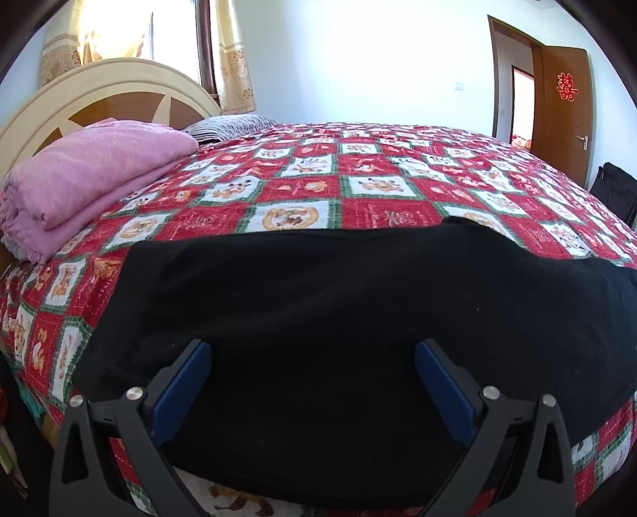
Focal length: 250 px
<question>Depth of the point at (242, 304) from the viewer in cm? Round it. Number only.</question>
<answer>12</answer>
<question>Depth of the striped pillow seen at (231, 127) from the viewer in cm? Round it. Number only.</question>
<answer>95</answer>
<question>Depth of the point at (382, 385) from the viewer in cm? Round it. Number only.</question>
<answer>9</answer>
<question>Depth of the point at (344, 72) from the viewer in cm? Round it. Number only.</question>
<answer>166</answer>
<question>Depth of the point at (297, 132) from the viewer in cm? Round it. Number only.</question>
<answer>84</answer>
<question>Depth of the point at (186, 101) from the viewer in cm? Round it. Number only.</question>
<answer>98</answer>
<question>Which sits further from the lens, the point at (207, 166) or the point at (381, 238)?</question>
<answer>point at (207, 166)</answer>
